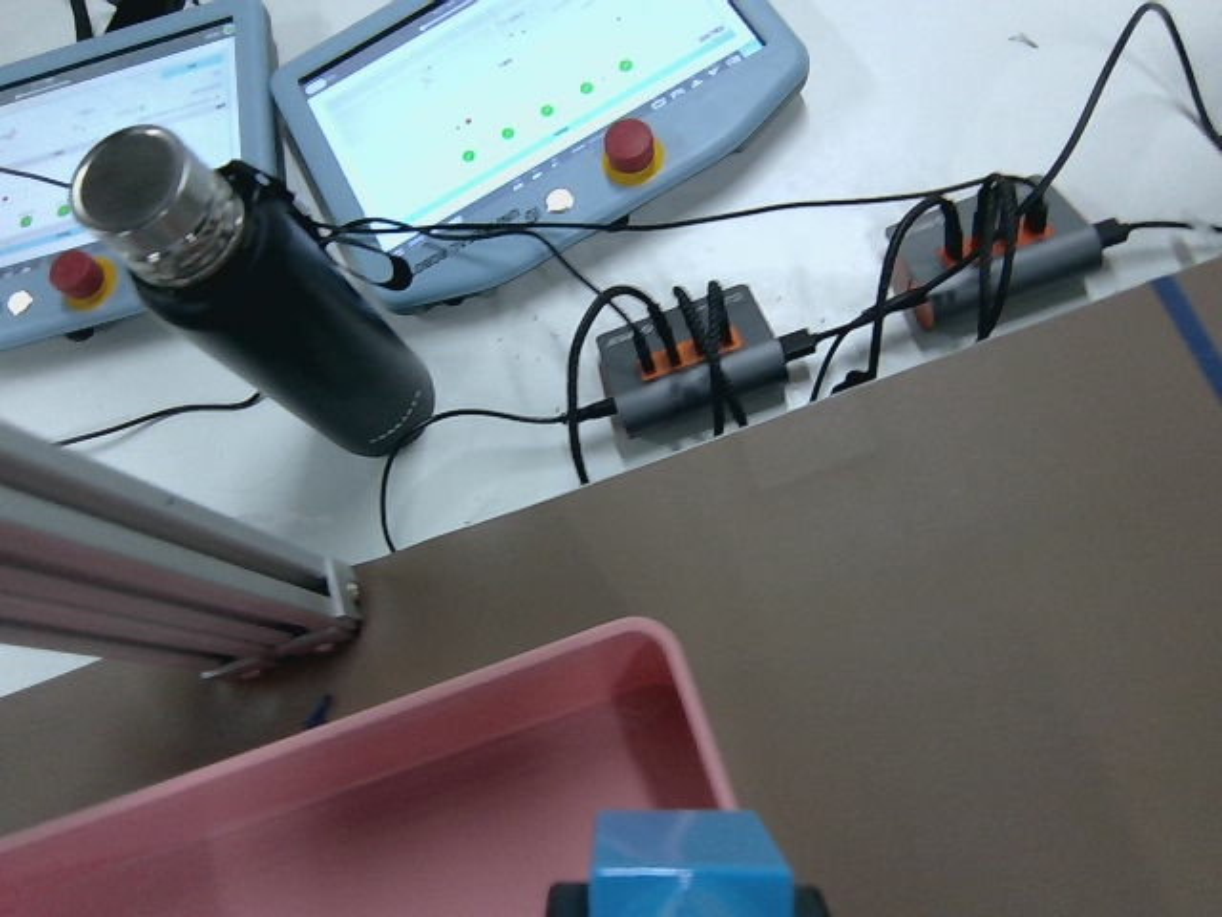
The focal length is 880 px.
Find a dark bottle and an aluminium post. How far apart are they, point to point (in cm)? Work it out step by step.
Dark bottle: at (268, 325), depth ≈ 38.1 cm
Aluminium post: at (172, 575), depth ≈ 26.3 cm
Offset across the image ≈ 9.4 cm
Depth offset = 38.1 - 26.3 = 11.8 cm
Straight-line distance = √(offset across the image² + depth offset²) = √(9.4² + 11.8²) = 15.1 cm
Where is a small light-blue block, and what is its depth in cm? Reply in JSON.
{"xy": [688, 872], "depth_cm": 14.5}
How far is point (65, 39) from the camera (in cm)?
68.7
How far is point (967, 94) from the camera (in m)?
0.543
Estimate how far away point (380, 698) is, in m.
0.371
